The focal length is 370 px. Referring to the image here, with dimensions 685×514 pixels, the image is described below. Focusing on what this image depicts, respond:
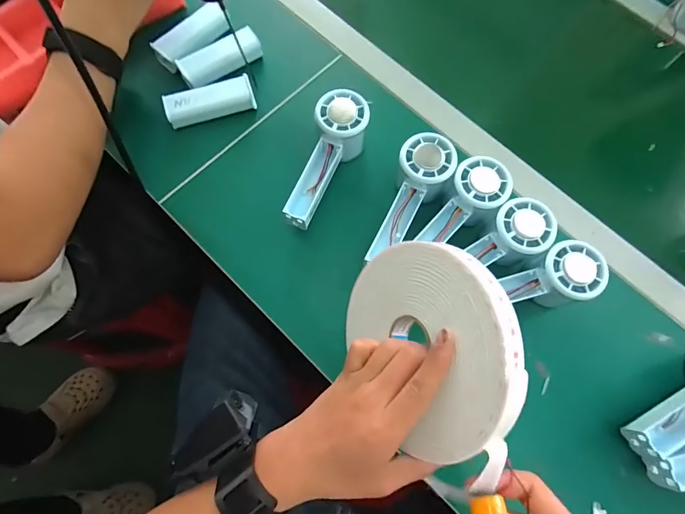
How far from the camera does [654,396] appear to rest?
36.4 centimetres

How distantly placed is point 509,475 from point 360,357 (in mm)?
123

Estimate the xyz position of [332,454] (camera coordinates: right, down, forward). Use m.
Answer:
(-0.007, 0.133, 0.252)

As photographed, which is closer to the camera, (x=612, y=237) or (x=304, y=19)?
(x=612, y=237)

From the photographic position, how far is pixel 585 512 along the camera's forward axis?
1.121ft

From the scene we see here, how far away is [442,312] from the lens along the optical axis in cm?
25.3

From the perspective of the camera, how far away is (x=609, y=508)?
34.2cm

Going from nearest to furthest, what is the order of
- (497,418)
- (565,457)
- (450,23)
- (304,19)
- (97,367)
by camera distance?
(497,418) → (565,457) → (304,19) → (97,367) → (450,23)

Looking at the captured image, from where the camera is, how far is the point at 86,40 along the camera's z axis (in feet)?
1.157

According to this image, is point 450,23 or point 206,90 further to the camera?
point 450,23

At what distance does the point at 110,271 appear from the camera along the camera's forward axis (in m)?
0.523

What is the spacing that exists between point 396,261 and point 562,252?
181mm

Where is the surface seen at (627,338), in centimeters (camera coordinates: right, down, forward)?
(29.9, 8.5, 39.1)

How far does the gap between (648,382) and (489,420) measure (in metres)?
0.267

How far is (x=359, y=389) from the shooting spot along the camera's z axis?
270mm

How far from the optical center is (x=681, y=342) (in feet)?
1.242

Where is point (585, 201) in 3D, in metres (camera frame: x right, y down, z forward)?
(0.644, -0.148, 0.985)

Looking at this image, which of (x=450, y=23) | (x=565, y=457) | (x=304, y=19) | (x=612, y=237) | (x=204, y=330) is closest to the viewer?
(x=565, y=457)

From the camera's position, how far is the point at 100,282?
0.521m

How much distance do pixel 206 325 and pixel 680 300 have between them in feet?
1.928

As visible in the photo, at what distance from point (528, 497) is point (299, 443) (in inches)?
6.05

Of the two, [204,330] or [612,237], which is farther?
[204,330]

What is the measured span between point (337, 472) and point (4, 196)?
35.1 centimetres
